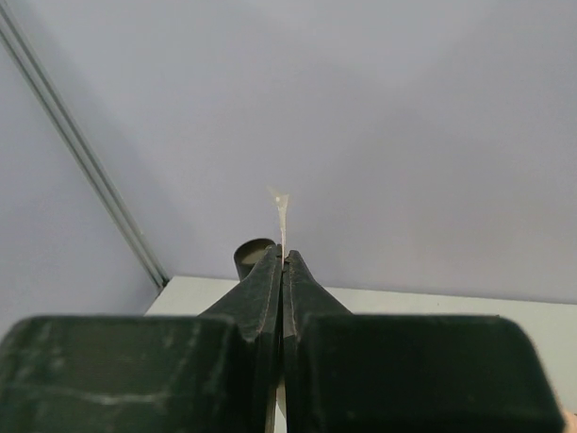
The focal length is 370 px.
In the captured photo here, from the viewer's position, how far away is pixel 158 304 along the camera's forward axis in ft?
2.859

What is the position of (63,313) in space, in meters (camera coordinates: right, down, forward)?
(-0.452, 0.195, 0.736)

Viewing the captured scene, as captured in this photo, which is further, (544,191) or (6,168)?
(6,168)

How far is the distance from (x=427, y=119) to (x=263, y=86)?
0.804 feet

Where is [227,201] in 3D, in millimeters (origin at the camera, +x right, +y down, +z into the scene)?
(-121, -30, 735)

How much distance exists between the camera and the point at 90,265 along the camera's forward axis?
78.9 centimetres

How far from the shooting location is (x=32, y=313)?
682mm

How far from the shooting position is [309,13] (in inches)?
18.89

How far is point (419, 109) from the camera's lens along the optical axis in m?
0.507

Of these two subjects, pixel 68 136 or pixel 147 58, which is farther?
pixel 68 136

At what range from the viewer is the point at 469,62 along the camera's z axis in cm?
45.3

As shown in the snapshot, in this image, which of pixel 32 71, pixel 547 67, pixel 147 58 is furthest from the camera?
pixel 32 71

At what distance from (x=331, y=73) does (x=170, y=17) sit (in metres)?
0.256

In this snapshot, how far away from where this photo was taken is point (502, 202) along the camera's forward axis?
54.9 centimetres

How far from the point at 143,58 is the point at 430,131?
0.466 meters

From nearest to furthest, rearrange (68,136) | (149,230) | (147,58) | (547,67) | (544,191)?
1. (547,67)
2. (544,191)
3. (147,58)
4. (68,136)
5. (149,230)

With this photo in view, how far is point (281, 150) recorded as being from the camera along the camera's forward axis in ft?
2.036

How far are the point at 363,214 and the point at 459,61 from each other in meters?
0.282

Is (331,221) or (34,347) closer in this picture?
(34,347)

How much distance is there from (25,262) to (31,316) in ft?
0.334

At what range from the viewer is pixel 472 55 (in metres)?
0.447

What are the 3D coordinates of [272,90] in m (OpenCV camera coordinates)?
(-0.024, -0.192, 0.558)

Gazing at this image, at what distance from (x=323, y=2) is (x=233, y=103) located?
20.6 cm
